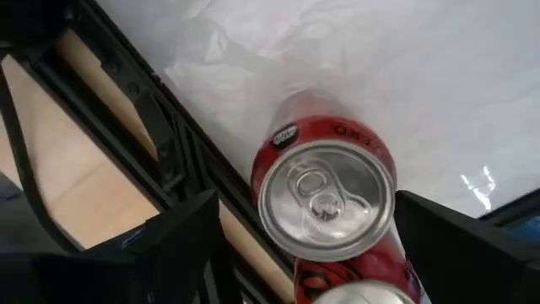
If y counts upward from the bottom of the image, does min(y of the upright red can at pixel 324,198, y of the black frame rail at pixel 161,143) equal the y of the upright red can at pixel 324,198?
Yes

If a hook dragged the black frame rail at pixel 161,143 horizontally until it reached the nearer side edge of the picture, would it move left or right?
Left

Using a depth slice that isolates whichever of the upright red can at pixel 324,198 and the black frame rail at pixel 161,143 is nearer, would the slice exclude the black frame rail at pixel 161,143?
Yes

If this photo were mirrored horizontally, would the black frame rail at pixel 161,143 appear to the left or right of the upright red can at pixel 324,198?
Right

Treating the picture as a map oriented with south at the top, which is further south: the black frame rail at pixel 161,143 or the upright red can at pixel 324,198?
The black frame rail

